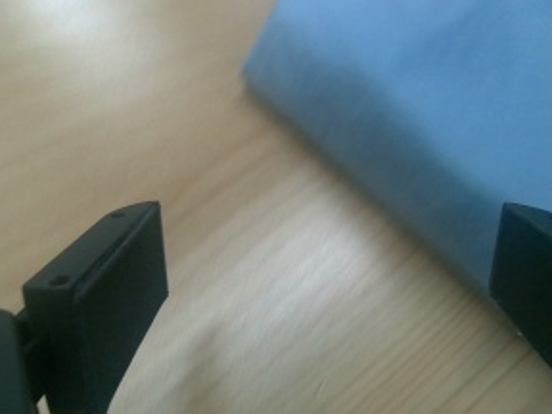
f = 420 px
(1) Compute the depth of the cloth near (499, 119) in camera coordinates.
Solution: ~0.169 m
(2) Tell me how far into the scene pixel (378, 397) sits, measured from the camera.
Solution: ~0.118 m
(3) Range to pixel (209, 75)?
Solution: ~0.192 m
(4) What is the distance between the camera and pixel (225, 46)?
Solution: ~0.203 m
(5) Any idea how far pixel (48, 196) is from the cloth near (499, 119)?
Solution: ~0.180 m
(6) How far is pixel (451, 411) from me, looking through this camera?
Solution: ~0.115 m
